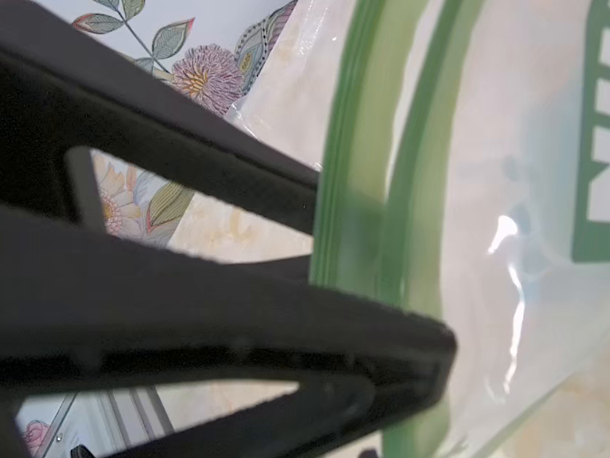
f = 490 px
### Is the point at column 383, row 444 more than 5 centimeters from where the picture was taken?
Yep.

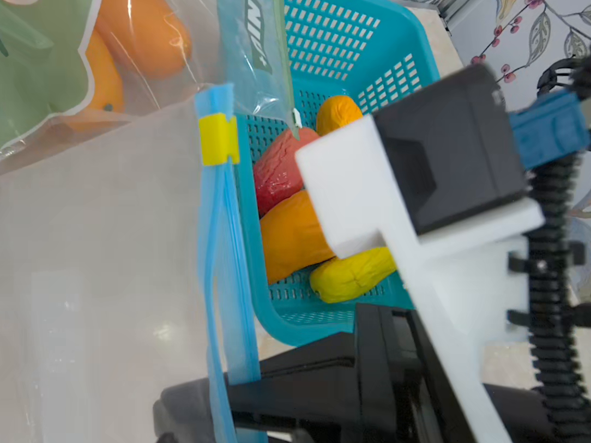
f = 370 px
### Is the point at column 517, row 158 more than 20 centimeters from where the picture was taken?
Nope.

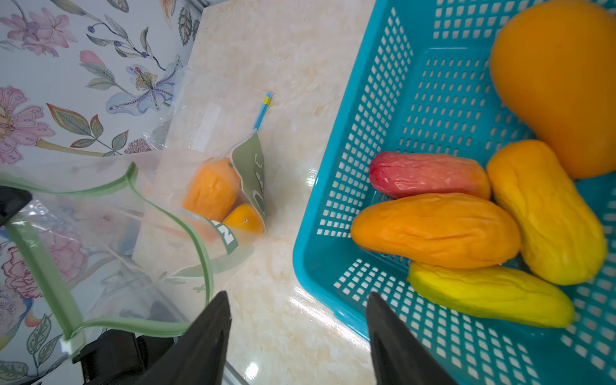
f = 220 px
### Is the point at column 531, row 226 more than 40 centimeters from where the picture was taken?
Nope.

